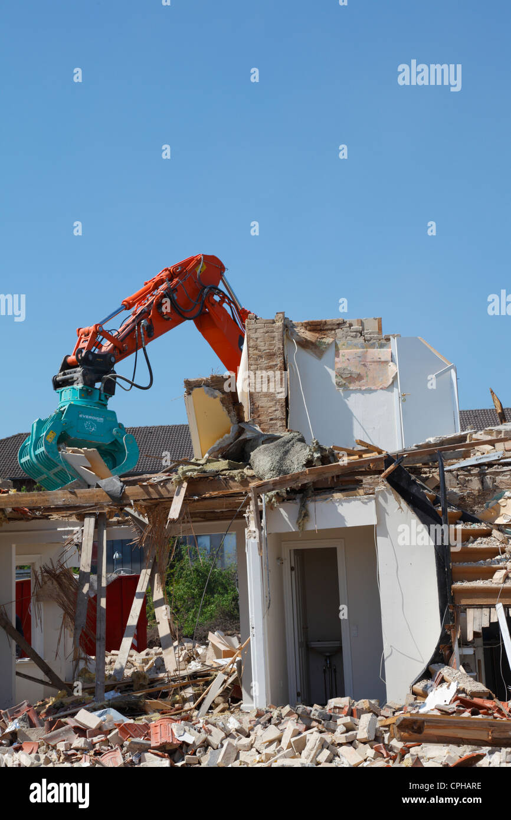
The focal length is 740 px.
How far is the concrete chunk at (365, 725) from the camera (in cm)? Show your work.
Endpoints: (369, 712), (364, 742)
True span ≈ 31.8 cm
Apparent span = √((369 - 364)² + (742 - 712)²) = 30 px
Distance = focal length · true span / apparent span = 740 · 31.8 / 30 = 784.4 cm
